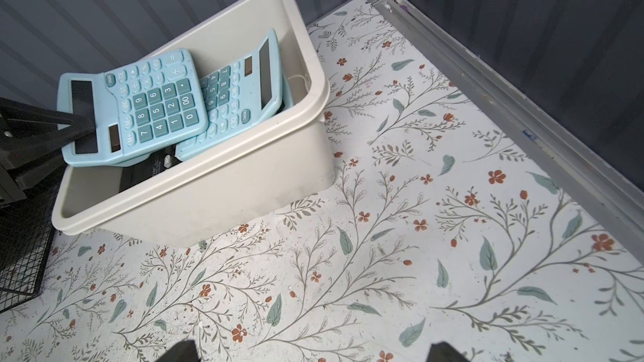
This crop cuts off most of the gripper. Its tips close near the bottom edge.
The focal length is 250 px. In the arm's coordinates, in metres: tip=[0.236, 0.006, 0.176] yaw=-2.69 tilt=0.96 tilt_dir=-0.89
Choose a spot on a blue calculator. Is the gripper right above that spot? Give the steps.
Blue calculator: pixel (141, 101)
Spot straight below the gripper: (368, 349)
Gap right in the picture ~ -0.212 m
Gap up in the picture ~ 0.226 m
Picture right, in the arm's axes = (cos(yaw), sin(yaw)) = (cos(-2.69), sin(-2.69)) = (-0.900, -0.436)
Picture up, in the arm's axes = (-sin(yaw), cos(yaw)) = (0.436, -0.900)
Move = gap right * picture right + gap up * picture up = -0.212 * (-0.900, -0.436) + 0.226 * (0.436, -0.900) = (0.289, -0.111) m
Goal = tip + move = (0.236, 0.006) + (0.289, -0.111) = (0.525, -0.105) m
Length of the move = sqrt(0.289**2 + (-0.111)**2) = 0.310 m
Lined up (within 0.02 m)? 0.310 >= 0.02, so no
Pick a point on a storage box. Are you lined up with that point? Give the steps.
Storage box: pixel (272, 165)
Spot straight below the gripper: (368, 349)
Gap right in the picture ~ -0.068 m
Gap up in the picture ~ 0.149 m
Picture right, in the arm's axes = (cos(yaw), sin(yaw)) = (cos(-2.69), sin(-2.69)) = (-0.900, -0.436)
Picture up, in the arm's axes = (-sin(yaw), cos(yaw)) = (0.436, -0.900)
Move = gap right * picture right + gap up * picture up = -0.068 * (-0.900, -0.436) + 0.149 * (0.436, -0.900) = (0.126, -0.104) m
Goal = tip + move = (0.236, 0.006) + (0.126, -0.104) = (0.362, -0.098) m
Length of the move = sqrt(0.126**2 + (-0.104)**2) = 0.163 m
Lined up (within 0.02 m)? 0.163 >= 0.02, so no
